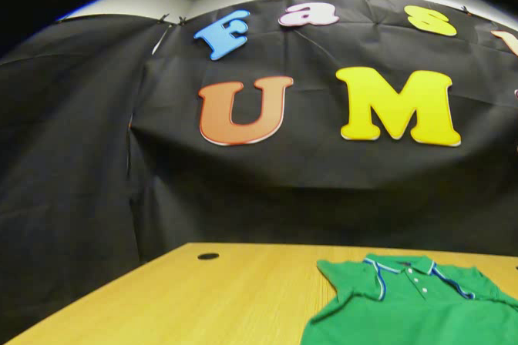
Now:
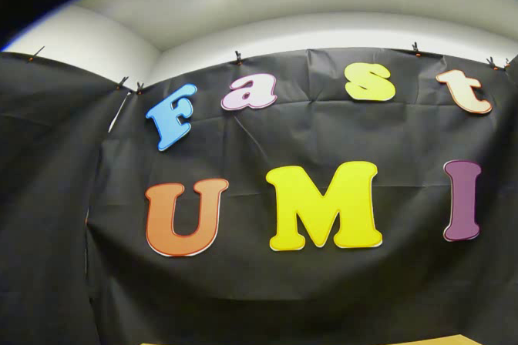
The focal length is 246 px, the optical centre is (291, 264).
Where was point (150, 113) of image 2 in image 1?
[199, 34]
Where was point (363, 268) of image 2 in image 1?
[441, 164]
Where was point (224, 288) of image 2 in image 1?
[290, 178]
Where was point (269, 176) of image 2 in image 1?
[339, 74]
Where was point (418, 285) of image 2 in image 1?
[491, 197]
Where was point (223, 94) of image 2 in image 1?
[279, 15]
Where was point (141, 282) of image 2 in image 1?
[191, 178]
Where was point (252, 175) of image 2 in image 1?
[319, 75]
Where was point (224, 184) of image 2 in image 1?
[289, 80]
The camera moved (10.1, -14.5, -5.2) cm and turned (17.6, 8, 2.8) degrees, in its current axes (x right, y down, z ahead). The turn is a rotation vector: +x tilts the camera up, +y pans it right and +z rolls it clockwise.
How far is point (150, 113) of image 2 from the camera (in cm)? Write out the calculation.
Same point in image 1: (199, 34)
Lens distortion: too large to triangulate
Depth ≈ 72.7 cm
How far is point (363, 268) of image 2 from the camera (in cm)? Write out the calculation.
Same point in image 1: (441, 164)
Lens distortion: too large to triangulate
Depth ≈ 70.9 cm
